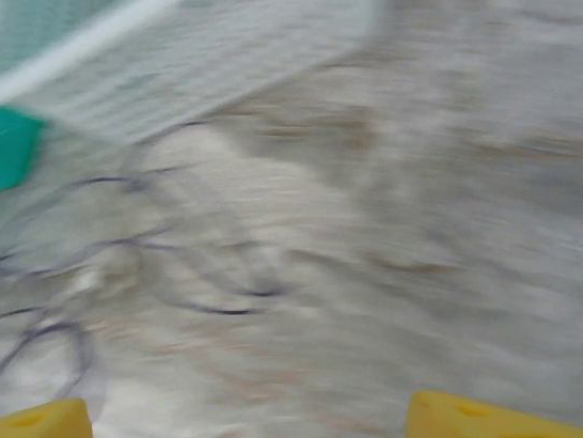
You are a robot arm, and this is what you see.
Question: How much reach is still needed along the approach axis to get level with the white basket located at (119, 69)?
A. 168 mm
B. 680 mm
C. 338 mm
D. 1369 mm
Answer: A

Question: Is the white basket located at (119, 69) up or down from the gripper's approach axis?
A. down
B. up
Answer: B

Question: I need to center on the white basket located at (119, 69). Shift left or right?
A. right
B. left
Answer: B

